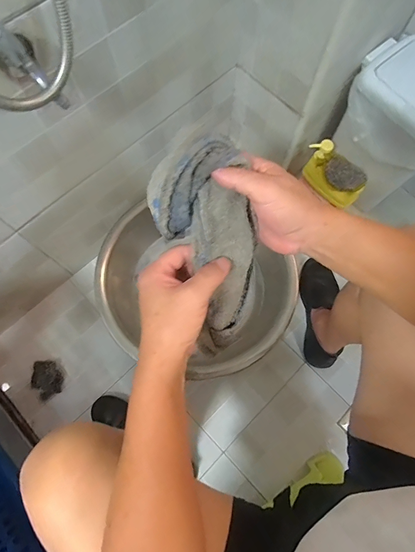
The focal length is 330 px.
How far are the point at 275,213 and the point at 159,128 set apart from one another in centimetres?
47.8

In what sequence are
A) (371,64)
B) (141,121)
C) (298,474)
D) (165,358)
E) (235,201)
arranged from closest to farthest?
(165,358)
(235,201)
(141,121)
(371,64)
(298,474)

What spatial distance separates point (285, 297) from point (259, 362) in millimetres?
182

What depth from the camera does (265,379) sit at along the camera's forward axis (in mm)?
820

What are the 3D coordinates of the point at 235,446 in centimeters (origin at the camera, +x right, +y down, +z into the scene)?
(6.8, 40.9, 78.5)

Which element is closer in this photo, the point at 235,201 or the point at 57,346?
the point at 235,201

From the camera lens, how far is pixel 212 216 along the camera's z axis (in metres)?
0.344

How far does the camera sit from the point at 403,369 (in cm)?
40.5

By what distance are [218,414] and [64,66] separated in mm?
747

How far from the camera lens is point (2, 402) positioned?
2.576 feet

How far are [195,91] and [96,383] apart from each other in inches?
27.42

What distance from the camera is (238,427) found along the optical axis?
0.799 metres

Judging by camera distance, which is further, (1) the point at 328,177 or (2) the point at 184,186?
(1) the point at 328,177

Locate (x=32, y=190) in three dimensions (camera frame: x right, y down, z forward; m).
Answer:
(-0.309, -0.151, 0.580)

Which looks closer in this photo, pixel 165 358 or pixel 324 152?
pixel 165 358

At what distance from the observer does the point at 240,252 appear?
36.3 centimetres

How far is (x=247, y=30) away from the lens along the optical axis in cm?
65.3

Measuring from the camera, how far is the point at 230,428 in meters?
0.798

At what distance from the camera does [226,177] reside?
0.317 meters

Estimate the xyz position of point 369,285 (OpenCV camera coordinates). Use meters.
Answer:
(0.169, 0.010, 0.344)

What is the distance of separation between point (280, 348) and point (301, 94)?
1.873 ft

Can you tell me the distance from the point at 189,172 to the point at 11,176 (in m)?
0.365

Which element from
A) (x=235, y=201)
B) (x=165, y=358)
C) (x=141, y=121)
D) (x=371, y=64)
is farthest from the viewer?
(x=371, y=64)
